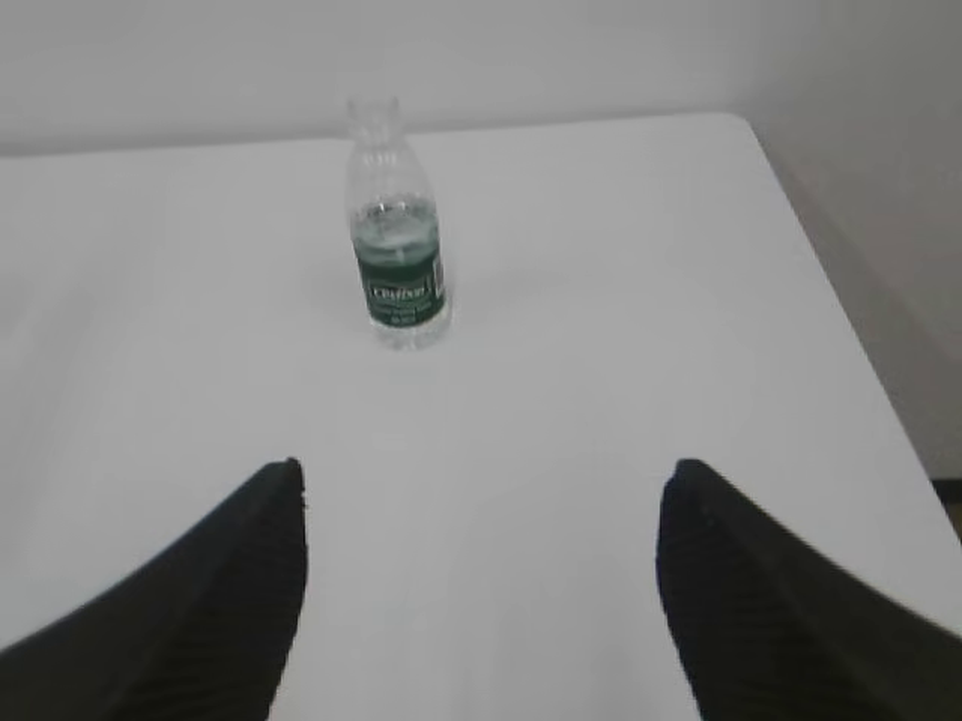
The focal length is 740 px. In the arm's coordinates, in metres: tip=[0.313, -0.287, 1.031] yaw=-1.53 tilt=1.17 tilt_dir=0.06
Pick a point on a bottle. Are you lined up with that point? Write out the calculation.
Bottle: at (399, 226)
Spot straight below the gripper: below the picture
Error right in the picture ≈ -0.051 m
Error up in the picture ≈ 0.293 m
Picture right, in the arm's axes = (cos(yaw), sin(yaw)) = (cos(-1.53), sin(-1.53)) = (0.041, -0.999)
Picture up, in the arm's axes = (-sin(yaw), cos(yaw)) = (0.999, 0.041)
Move = error right × picture right + error up × picture up = -0.051 × (0.041, -0.999) + 0.293 × (0.999, 0.041) = (0.291, 0.063) m
Target = tip + move = (0.313, -0.287) + (0.291, 0.063) = (0.604, -0.224) m
Length of the move = √(0.291² + 0.063²) = 0.298 m
Lined up (within 0.02 m)? 0.298 ≥ 0.02, so no
